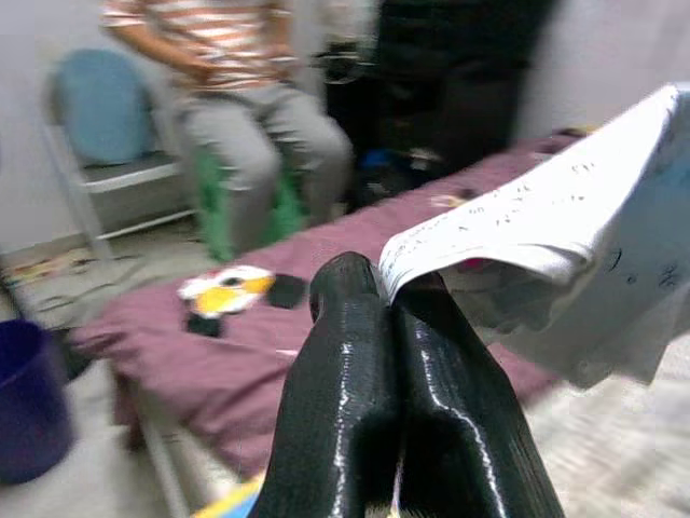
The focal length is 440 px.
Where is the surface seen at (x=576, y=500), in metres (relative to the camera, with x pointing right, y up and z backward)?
(0.240, -0.250, -0.451)

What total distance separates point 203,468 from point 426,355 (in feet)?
1.757

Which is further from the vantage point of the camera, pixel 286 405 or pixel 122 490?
pixel 122 490

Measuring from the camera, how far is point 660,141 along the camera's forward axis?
3.36 inches

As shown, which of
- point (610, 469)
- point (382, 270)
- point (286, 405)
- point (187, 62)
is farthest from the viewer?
point (187, 62)

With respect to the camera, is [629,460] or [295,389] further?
[629,460]

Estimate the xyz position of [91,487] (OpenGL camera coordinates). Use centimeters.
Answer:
(-52.1, -47.8, -91.7)

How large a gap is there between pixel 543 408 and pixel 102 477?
0.895 meters

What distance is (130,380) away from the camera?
1.950ft

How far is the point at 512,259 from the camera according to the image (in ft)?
0.236

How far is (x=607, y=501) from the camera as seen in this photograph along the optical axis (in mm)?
448

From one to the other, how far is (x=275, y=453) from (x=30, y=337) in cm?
109.7

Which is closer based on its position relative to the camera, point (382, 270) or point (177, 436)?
point (382, 270)

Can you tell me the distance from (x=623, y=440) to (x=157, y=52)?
1304mm

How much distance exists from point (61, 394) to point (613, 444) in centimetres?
101.3

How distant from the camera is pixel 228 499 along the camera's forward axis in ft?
1.510

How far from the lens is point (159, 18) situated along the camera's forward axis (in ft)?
3.777

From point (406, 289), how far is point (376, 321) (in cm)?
1.3

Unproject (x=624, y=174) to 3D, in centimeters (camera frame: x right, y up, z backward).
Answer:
(5.2, 1.5, -8.0)

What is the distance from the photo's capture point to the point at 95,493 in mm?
904

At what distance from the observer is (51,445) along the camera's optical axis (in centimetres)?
92.9

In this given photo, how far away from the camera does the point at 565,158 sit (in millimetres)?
94

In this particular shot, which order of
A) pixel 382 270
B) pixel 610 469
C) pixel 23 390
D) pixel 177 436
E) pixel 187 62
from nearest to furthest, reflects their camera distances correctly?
1. pixel 382 270
2. pixel 610 469
3. pixel 177 436
4. pixel 23 390
5. pixel 187 62
